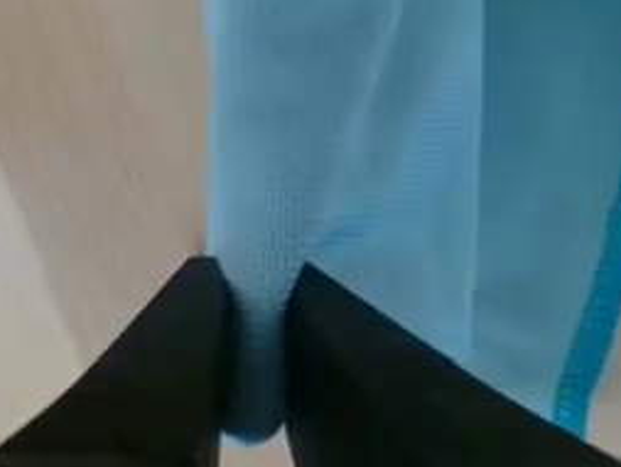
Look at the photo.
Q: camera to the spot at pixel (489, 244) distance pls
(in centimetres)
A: 18.0 centimetres
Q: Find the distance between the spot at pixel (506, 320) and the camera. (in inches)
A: 7.2 inches
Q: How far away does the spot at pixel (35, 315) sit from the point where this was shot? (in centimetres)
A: 22.3 centimetres
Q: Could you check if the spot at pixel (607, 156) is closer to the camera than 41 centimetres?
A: Yes
